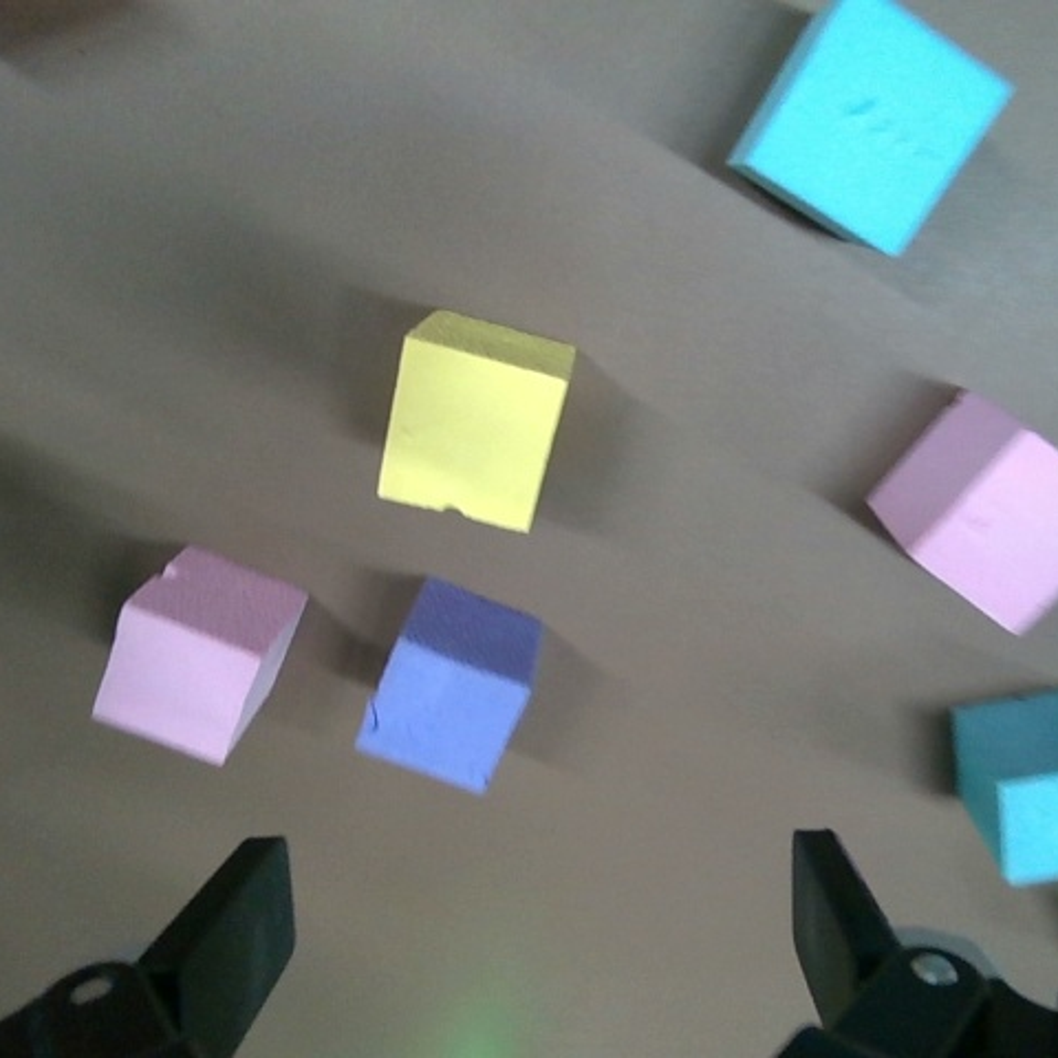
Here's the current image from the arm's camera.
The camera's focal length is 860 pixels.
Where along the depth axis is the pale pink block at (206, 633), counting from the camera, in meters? 0.350 m.
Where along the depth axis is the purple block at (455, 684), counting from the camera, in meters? 0.355 m.
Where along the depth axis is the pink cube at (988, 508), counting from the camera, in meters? 0.315 m.
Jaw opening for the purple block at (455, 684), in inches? I'd put it at 2.3 in.
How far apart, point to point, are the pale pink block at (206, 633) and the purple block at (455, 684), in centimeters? Roughly 10.5 cm.
